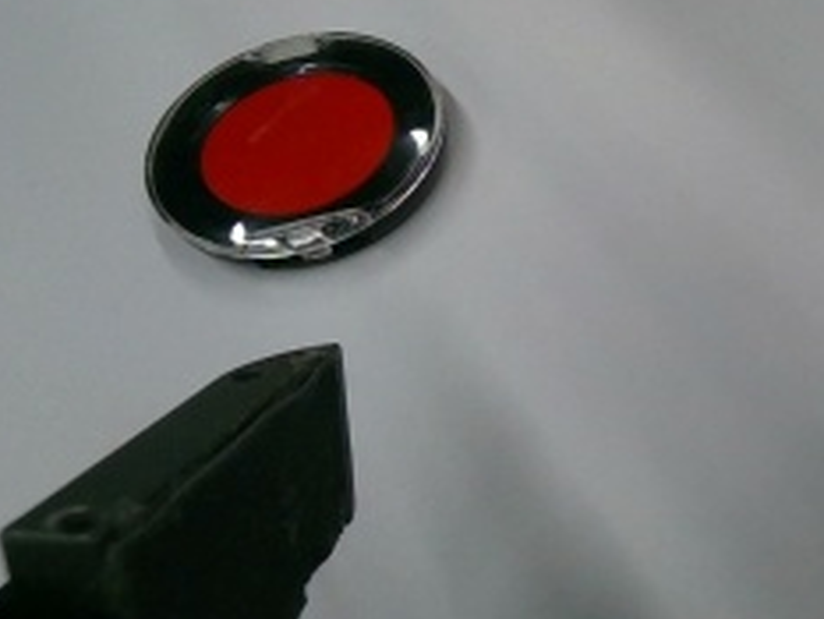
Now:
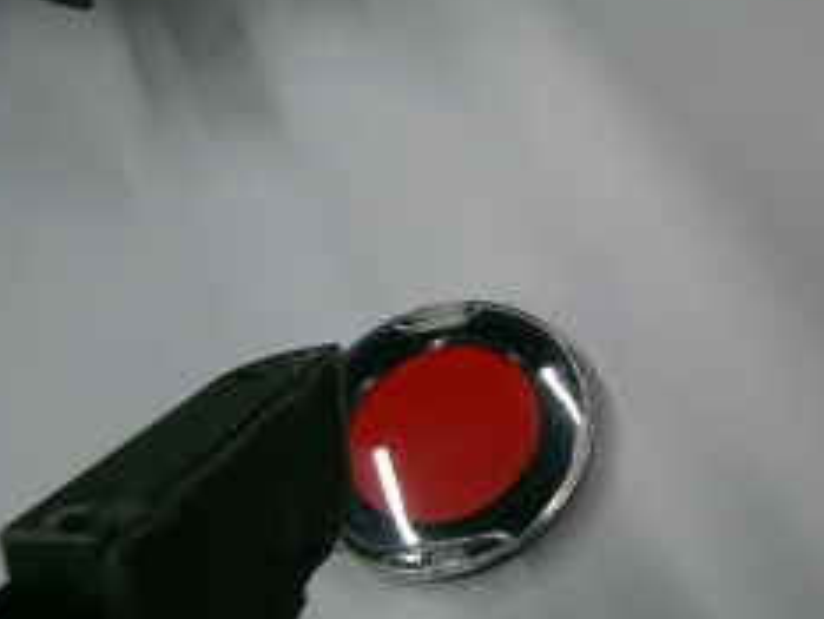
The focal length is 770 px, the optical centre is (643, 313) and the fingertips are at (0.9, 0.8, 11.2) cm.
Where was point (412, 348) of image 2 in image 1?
[265, 77]
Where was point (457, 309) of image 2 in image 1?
[308, 40]
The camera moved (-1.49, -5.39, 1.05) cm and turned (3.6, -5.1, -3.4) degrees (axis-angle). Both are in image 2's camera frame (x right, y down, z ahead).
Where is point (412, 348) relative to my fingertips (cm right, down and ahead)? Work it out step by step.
Same point in image 1: (265, 77)
Lens distortion: small
Without the rotation = (265, 77) rotated by (-3.6, 5.1, 3.4) degrees = (365, 118)
Parallax in y = 118 - 348 = -230 px
Pixels from centre = 118 - 313 = -195 px
Depth = (focal length * move down - pixels from centre * move ahead) / parallax = (770 * (-5.39) - (-195) * 1.05) / (-230) = (-4150.3 - (-204.75)) / (-230) = -3945.55 / (-230) = 17.2 cm
Right of the camera = (x - centre x) * depth / focal length = (412 - 643) * 17.2 / 770 = -5.2 cm
Down from the camera = (y - centre y) * depth / focal length = (348 - 313) * 17.2 / 770 = 0.8 cm
From the fingertips = (right, down, depth) - fingertips = (-5.2, 0.8, 17.2) - (0.9, 0.8, 11.2) = (-6.1, 0.0, 6.0) cm
Between the fingers? no
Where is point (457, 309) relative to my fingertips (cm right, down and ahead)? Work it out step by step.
Same point in image 1: (308, 40)
Lens distortion: small
Without the rotation = (308, 40) rotated by (-3.6, 5.1, 3.4) degrees = (407, 85)
Parallax in y = 85 - 309 = -224 px
Pixels from centre = 85 - 313 = -228 px
Depth = (focal length * move down - pixels from centre * move ahead) / parallax = (770 * (-5.39) - (-228) * 1.05) / (-224) = (-4150.3 - (-239.4)) / (-224) = -3910.9 / (-224) = 17.5 cm
Right of the camera = (x - centre x) * depth / focal length = (457 - 643) * 17.5 / 770 = -4.2 cm
Down from the camera = (y - centre y) * depth / focal length = (309 - 313) * 17.5 / 770 = -0.1 cm
From the fingertips = (right, down, depth) - fingertips = (-4.2, -0.1, 17.5) - (0.9, 0.8, 11.2) = (-5.1, -0.9, 6.3) cm
Between the fingers? no
